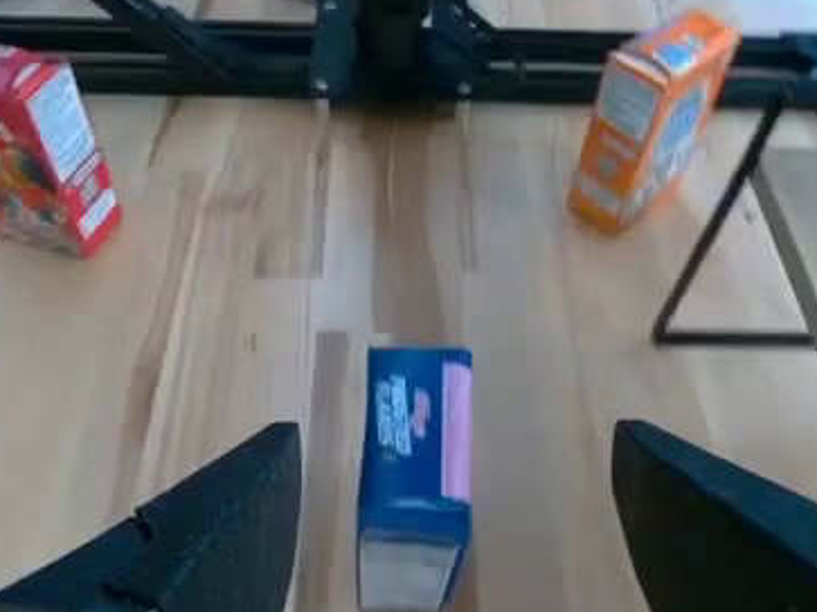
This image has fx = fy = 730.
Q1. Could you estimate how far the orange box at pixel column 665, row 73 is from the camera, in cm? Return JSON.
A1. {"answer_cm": 40.0}

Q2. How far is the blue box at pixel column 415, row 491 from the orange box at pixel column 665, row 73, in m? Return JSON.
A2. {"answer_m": 0.284}

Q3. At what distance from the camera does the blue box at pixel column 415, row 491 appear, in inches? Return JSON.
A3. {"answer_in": 9.9}

